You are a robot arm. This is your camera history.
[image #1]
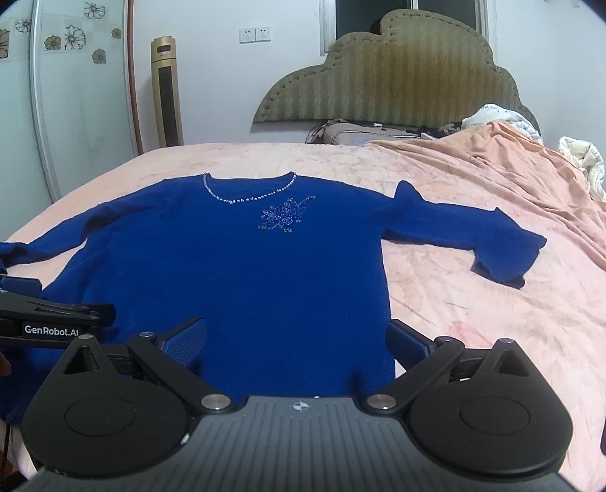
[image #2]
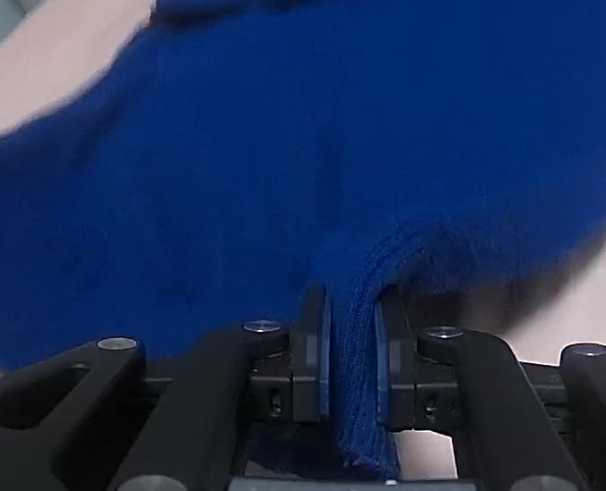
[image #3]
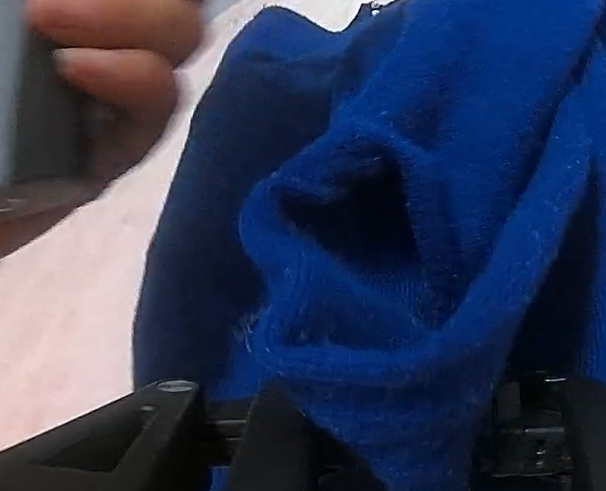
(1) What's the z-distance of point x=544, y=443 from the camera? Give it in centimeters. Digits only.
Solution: 9.0
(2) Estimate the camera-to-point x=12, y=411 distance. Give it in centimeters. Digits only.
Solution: 39.4
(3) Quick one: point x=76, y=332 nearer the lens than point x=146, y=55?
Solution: no
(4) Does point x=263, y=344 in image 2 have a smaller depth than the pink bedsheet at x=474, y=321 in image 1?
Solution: yes
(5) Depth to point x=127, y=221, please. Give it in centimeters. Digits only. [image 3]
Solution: 46.6
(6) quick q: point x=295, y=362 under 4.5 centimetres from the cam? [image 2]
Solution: no
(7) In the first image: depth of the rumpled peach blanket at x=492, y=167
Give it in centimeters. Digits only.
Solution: 47.2
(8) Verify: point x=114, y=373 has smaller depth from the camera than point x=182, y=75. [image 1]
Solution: yes
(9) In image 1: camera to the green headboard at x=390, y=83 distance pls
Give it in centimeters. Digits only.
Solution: 127.1
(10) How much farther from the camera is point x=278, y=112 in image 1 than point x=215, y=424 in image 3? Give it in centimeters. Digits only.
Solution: 127.1
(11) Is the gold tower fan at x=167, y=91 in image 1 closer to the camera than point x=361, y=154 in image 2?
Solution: no
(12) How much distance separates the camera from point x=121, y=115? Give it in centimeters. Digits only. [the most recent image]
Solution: 17.6
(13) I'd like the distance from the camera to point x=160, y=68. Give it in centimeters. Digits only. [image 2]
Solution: 44.8
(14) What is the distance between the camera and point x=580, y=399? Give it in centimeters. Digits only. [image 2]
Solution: 8.2
